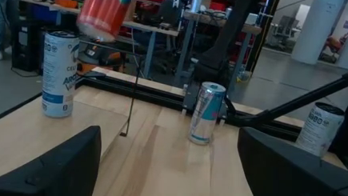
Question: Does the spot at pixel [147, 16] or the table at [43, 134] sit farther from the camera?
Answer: the spot at pixel [147, 16]

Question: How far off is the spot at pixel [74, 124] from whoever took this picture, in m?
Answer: 0.463 meters

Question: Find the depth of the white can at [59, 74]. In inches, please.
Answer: 17.3 inches

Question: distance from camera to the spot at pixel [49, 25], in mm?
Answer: 2905 millimeters

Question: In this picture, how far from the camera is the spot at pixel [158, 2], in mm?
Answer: 3291 millimeters

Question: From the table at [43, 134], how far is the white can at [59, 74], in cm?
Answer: 10.8 centimeters

